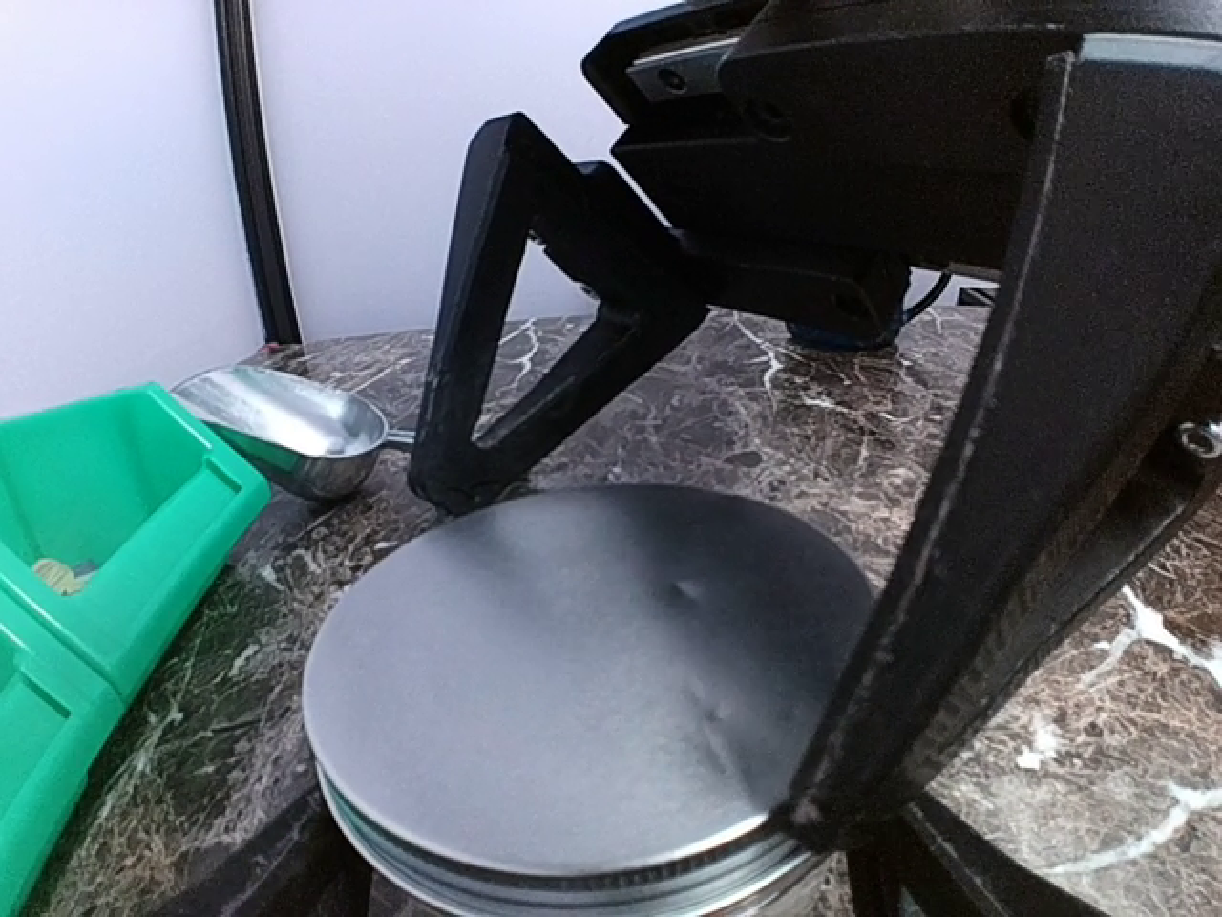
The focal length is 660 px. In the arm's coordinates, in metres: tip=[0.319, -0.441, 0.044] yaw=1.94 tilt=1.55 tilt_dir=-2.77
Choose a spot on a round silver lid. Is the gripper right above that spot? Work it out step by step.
Round silver lid: at (579, 682)
Where the gripper would land: (612, 807)
Gap right in the picture ≈ -0.001 m
Gap up in the picture ≈ -0.003 m
Picture right, in the arm's axes = (cos(yaw), sin(yaw)) = (cos(1.94), sin(1.94)) = (-0.361, 0.933)
Picture up, in the arm's axes = (-sin(yaw), cos(yaw)) = (-0.933, -0.361)
Move = gap right × picture right + gap up × picture up = -0.001 × (-0.361, 0.933) + (-0.003) × (-0.933, -0.361) = (0.003, 0.000) m
Goal = tip + move = (0.319, -0.441) + (0.003, 0.000) = (0.322, -0.441) m
Length of the move = √(0.003² + 0.000²) = 0.003 m
Lined up (within 0.02 m)? 0.003 < 0.02, so yes
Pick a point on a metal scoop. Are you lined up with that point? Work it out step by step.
Metal scoop: at (333, 425)
Where the gripper would land: (612, 807)
Gap right in the picture ≈ -0.130 m
Gap up in the picture ≈ 0.211 m
Picture right, in the arm's axes = (cos(yaw), sin(yaw)) = (cos(1.94), sin(1.94)) = (-0.361, 0.933)
Picture up, in the arm's axes = (-sin(yaw), cos(yaw)) = (-0.933, -0.361)
Move = gap right × picture right + gap up × picture up = -0.130 × (-0.361, 0.933) + 0.211 × (-0.933, -0.361) = (-0.150, -0.197) m
Goal = tip + move = (0.319, -0.441) + (-0.150, -0.197) = (0.169, -0.638) m
Length of the move = √((-0.150)² + (-0.197)²) = 0.248 m
Lined up (within 0.02 m)? 0.248 ≥ 0.02, so no
